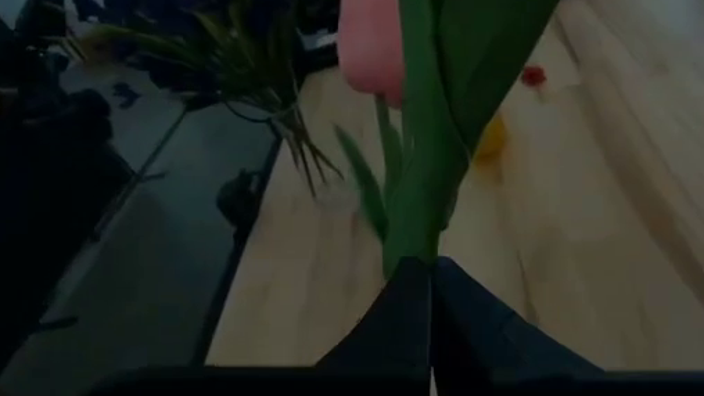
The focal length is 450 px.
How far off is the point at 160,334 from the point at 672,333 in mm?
1831

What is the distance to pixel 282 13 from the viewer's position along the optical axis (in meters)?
0.423

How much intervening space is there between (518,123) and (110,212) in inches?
104.56

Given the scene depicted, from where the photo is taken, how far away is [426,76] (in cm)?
9.2

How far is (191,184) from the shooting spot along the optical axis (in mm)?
2605

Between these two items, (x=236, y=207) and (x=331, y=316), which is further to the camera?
(x=236, y=207)

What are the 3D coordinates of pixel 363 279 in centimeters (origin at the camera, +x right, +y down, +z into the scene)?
(1.3, 8.6, 47.9)

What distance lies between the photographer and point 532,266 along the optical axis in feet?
1.348

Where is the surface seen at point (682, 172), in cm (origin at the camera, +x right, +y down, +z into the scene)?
(32.8, -2.6, 42.0)

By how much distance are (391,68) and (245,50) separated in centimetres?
30.8

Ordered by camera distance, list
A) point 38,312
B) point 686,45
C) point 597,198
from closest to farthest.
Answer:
1. point 597,198
2. point 686,45
3. point 38,312

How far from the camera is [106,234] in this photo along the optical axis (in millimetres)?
2543

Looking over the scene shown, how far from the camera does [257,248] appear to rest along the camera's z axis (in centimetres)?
58.5

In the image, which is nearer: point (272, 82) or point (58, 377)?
point (272, 82)

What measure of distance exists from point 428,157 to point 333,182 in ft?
1.734

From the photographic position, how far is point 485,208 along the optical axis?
48.5cm

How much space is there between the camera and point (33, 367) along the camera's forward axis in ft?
6.380

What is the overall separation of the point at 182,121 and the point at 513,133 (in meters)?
3.184

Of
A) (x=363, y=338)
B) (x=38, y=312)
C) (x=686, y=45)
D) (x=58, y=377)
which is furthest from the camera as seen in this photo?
(x=38, y=312)

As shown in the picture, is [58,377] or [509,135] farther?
[58,377]

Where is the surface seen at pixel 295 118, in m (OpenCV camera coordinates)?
(-0.065, -0.093, 0.534)

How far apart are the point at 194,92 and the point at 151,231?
7.072ft

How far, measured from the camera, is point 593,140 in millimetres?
498
